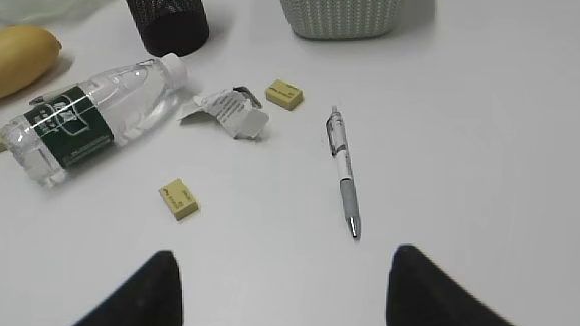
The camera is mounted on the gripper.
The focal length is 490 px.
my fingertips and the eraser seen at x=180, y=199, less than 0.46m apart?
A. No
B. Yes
B. Yes
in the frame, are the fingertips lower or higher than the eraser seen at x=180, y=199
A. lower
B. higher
A. lower
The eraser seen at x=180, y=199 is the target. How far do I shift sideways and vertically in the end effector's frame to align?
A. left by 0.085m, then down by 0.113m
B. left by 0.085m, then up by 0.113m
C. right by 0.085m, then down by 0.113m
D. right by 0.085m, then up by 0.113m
A. left by 0.085m, then down by 0.113m
